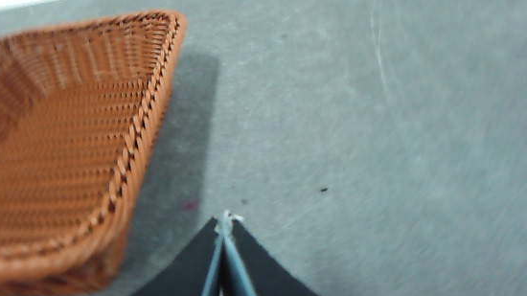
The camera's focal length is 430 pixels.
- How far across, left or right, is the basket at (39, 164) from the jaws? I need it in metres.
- Maybe 0.15 meters to the left.
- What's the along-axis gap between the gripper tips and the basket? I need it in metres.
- 0.19 meters or so.
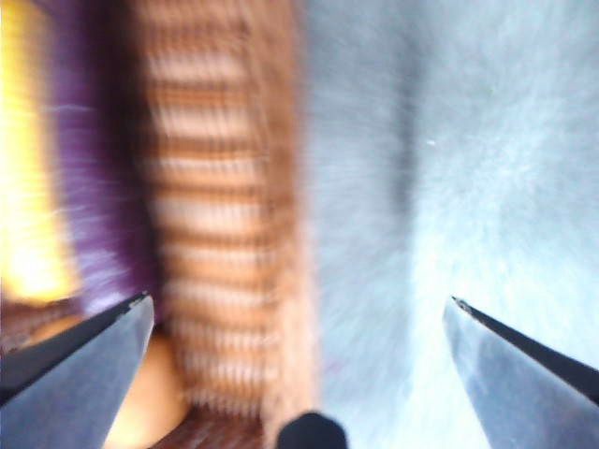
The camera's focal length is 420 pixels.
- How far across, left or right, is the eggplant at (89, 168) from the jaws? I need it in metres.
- Maybe 0.08 meters to the left.
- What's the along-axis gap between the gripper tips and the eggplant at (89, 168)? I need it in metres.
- 0.04 meters or so.
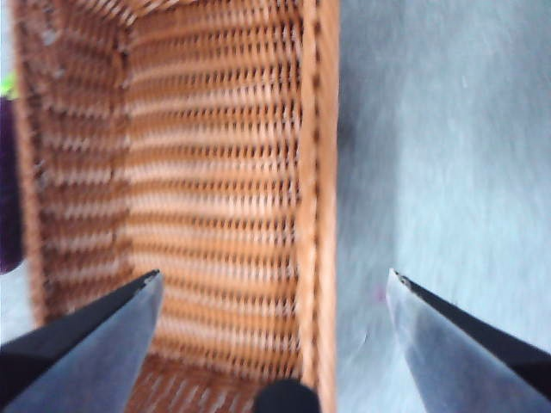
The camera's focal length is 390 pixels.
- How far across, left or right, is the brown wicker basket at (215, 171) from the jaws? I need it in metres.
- Maybe 0.04 meters to the left.
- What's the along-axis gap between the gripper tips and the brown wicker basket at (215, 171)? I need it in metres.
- 0.11 meters or so.
